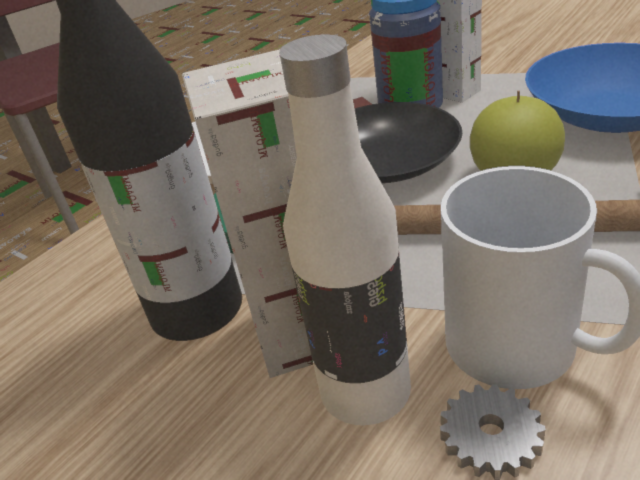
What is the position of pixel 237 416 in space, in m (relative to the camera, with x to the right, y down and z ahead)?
(-0.054, 0.115, 0.412)

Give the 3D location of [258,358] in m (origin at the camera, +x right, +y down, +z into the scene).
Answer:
(-0.044, 0.085, 0.450)

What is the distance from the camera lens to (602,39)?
0.803 metres

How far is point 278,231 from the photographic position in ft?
1.202

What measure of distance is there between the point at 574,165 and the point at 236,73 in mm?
367

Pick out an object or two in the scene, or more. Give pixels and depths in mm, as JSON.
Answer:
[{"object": "gear", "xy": [488, 447], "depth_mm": 357}, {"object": "bowl", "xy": [406, 138], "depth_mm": 662}]

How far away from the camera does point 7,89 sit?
5.548 feet

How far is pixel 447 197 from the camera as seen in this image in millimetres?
380

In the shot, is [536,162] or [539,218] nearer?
[539,218]

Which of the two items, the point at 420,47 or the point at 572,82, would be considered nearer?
the point at 420,47

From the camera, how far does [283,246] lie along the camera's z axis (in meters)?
0.373

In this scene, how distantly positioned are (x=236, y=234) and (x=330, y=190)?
0.268 feet

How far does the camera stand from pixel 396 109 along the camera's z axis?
0.677 metres

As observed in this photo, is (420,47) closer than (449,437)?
No

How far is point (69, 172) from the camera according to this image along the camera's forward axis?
7.423 feet

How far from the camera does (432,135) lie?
2.122 feet

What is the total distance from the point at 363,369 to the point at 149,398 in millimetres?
165

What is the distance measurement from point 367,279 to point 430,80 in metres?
0.412
